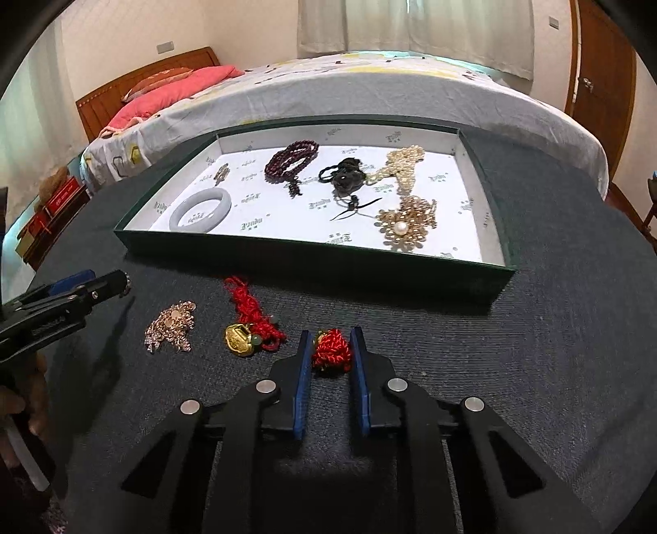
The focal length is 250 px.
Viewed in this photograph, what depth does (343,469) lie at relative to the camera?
0.293 feet

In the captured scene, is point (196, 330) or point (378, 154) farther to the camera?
point (378, 154)

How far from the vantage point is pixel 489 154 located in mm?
273

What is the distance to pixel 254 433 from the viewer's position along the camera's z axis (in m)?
0.054

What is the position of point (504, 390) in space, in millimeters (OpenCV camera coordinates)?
(91, 60, 99)

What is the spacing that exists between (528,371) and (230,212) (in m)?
0.259

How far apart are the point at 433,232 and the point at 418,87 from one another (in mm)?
371

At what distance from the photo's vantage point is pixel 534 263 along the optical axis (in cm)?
14.5

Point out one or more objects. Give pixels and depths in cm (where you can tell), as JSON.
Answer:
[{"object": "gold brooch", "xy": [405, 224], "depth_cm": 16.1}, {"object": "black cord pendant", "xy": [344, 178]}, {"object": "red-tassel gold charm", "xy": [251, 325], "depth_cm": 13.3}, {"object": "green tray", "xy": [312, 263], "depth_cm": 13.8}, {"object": "pale jade bangle", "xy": [200, 210]}, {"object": "rose-gold brooch", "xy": [171, 325], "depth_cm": 14.1}]

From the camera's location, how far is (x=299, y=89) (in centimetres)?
41.7

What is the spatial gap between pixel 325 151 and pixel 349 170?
0.227 feet

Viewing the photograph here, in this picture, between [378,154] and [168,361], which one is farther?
[378,154]

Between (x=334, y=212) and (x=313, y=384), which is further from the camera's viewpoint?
(x=334, y=212)

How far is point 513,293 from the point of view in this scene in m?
0.133

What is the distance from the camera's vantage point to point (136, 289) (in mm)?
173

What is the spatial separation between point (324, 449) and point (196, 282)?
0.466 ft

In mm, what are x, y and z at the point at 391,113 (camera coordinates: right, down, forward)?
(114, -304, 395)

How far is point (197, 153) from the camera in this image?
278 millimetres
